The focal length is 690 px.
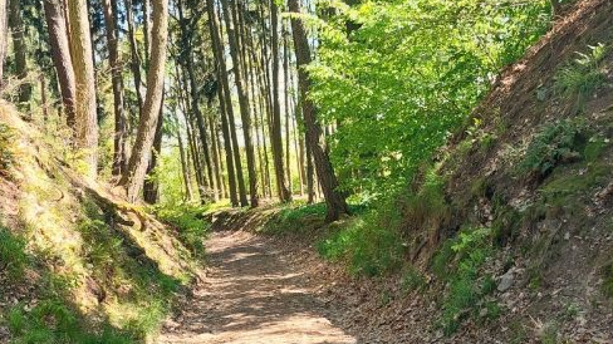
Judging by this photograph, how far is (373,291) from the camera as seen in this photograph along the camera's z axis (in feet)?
39.0

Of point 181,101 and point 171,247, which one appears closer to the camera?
point 171,247

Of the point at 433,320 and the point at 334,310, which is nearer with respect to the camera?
the point at 433,320

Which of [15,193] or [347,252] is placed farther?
[347,252]

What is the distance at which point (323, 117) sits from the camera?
15326mm

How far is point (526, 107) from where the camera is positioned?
1096 cm

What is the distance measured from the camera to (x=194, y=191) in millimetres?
52206

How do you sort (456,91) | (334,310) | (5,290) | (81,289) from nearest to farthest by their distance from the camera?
(5,290) < (81,289) < (334,310) < (456,91)

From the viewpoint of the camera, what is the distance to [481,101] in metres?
13.1

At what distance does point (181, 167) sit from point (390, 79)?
3202 cm

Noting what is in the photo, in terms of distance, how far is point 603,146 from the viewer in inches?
334

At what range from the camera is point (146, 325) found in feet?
32.1

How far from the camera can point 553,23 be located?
1340 cm

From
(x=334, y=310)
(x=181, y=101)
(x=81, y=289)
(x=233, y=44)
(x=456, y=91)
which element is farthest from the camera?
(x=181, y=101)

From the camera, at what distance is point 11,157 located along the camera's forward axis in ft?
34.9

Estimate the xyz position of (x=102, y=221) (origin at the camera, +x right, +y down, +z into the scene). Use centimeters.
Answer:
(-359, 88, 1215)

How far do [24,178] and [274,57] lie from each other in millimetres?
19291

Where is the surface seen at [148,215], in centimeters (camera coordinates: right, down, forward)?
(-371, 103, 1625)

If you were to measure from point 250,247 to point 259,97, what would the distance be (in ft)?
51.9

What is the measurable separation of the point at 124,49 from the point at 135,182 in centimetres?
1480

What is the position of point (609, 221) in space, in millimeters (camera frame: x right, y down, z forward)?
(3289, 544, 7515)

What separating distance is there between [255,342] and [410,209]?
13.5 ft

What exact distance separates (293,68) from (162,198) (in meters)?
14.8
